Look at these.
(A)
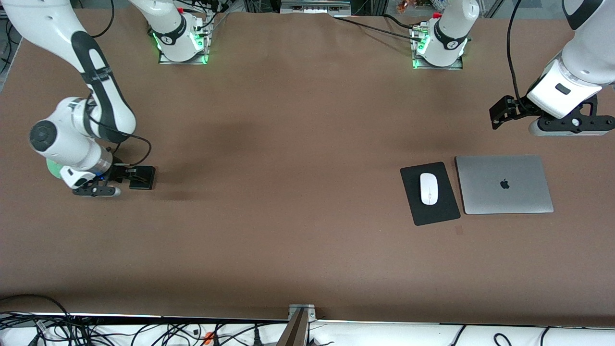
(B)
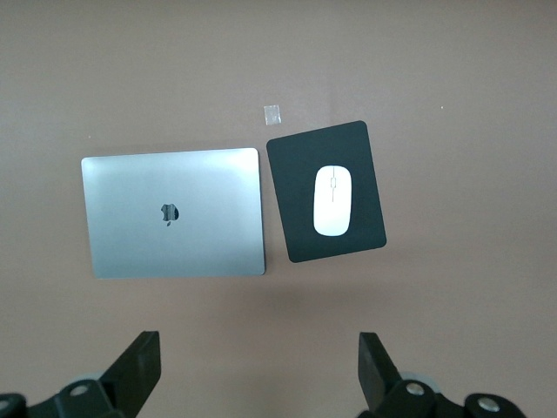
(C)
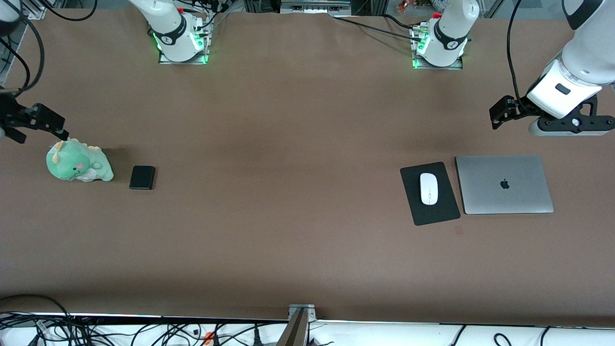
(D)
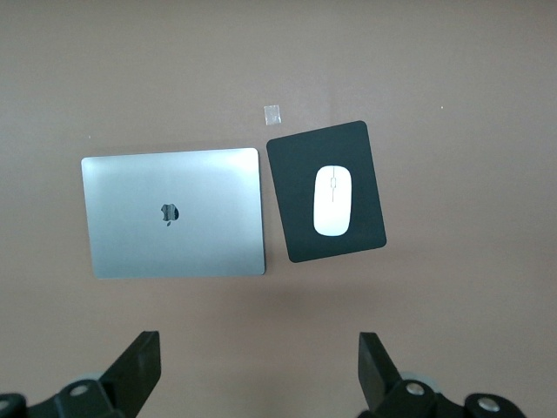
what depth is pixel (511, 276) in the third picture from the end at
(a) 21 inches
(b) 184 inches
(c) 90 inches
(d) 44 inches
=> a
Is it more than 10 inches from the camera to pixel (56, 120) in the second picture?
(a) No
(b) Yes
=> b
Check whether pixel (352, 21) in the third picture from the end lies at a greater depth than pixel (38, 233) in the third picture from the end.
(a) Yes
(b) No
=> b
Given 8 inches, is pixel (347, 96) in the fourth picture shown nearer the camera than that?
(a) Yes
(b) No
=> b
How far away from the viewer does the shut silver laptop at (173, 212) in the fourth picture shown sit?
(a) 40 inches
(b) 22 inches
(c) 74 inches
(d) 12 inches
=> b
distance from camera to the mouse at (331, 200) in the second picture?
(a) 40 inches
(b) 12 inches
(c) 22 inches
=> c
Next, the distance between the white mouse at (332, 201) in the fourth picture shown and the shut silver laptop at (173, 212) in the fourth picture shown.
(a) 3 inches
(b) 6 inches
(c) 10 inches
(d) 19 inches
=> c
